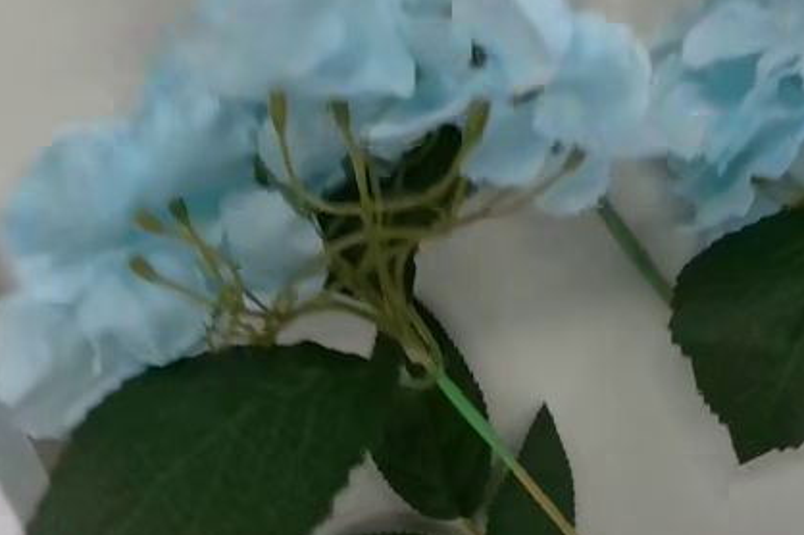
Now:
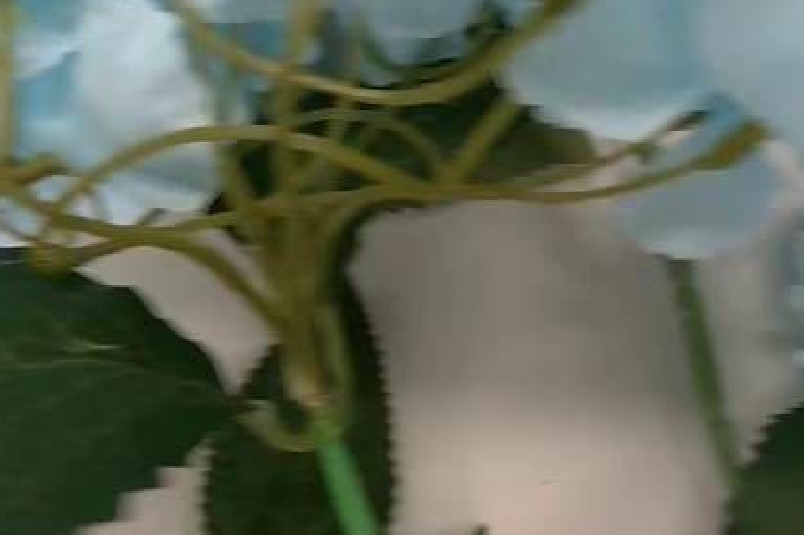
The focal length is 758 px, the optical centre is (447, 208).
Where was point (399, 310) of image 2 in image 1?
[440, 294]
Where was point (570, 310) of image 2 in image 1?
[543, 252]
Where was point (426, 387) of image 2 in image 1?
[475, 334]
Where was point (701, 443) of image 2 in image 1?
[654, 300]
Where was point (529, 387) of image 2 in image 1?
[537, 308]
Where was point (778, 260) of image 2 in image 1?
[658, 169]
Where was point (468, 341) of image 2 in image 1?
[489, 296]
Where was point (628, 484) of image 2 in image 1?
[619, 342]
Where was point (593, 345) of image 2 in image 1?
[565, 267]
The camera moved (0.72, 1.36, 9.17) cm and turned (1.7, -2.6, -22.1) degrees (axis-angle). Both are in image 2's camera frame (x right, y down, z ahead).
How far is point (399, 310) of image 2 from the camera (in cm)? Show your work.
Match in image 1: (440, 294)
Lens distortion: small
Without the rotation = (440, 294) rotated by (-1.7, 2.6, 22.1) degrees = (437, 314)
Parallax in x = 437 - 399 = 38 px
Pixels from centre = 437 - 447 = -10 px
Depth = (focal length × move right - pixels from centre × move ahead) / parallax = (758 × 0.72 - (-10) × 9.17) / 38 = (545.76 - (-91.7)) / 38 = 637.46 / 38 = 16.8 cm
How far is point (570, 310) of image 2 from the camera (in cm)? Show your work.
Match in image 1: (543, 252)
Lens distortion: small
Without the rotation = (543, 252) rotated by (-1.7, 2.6, 22.1) degrees = (549, 314)
Parallax in x = 549 - 570 = -21 px
Pixels from centre = 549 - 447 = 102 px
Depth = (focal length × move right - pixels from centre × move ahead) / parallax = (758 × 0.72 - 102 × 9.17) / (-21) = (545.76 - 935.34) / (-21) = -389.58 / (-21) = 18.6 cm
